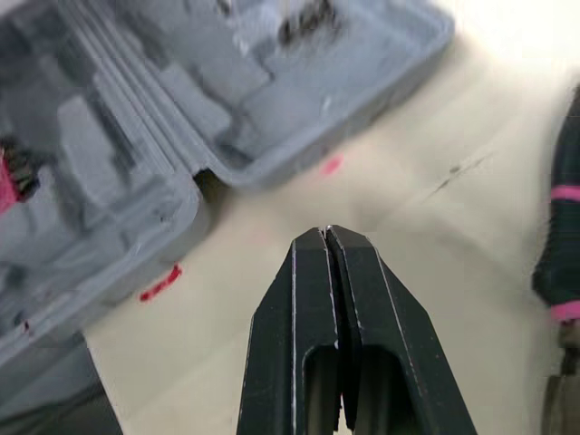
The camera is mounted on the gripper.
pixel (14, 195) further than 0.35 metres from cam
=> No.
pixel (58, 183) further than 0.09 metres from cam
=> Yes.
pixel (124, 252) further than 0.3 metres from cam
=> No.
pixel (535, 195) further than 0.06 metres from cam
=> Yes.
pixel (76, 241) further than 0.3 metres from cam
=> No.
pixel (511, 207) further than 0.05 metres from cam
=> Yes.
